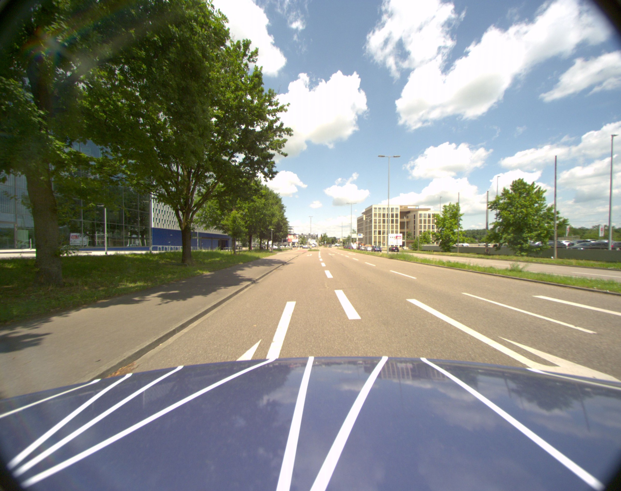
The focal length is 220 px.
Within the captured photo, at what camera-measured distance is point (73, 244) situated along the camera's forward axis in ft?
22.8

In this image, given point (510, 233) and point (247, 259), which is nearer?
point (247, 259)

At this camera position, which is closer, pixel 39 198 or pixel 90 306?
pixel 90 306

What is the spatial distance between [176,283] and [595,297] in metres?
13.9

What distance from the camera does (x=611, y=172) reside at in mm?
24578

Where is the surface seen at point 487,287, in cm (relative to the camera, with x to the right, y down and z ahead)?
(638, 143, 792)

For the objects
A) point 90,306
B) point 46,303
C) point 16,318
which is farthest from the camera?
point 46,303

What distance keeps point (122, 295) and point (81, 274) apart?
17.1 feet

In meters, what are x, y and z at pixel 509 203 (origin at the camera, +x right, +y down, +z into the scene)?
(26.48, -5.94, 29.11)

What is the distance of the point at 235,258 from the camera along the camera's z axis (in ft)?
67.0

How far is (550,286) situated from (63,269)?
52.9ft

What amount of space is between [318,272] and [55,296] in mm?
10841

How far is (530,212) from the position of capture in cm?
2648

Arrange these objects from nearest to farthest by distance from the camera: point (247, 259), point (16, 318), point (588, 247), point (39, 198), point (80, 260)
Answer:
point (16, 318)
point (39, 198)
point (80, 260)
point (247, 259)
point (588, 247)

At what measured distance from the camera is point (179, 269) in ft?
43.4

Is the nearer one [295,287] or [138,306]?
[138,306]

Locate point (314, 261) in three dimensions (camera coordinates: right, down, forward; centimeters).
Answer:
(28, 138, 2239)

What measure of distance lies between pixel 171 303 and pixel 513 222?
38002mm

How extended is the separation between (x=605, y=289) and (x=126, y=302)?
47.1 ft

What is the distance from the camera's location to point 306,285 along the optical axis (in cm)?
914

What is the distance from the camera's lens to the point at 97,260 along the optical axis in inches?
487

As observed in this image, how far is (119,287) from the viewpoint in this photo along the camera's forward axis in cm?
813

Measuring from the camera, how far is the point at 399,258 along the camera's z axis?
2052 centimetres
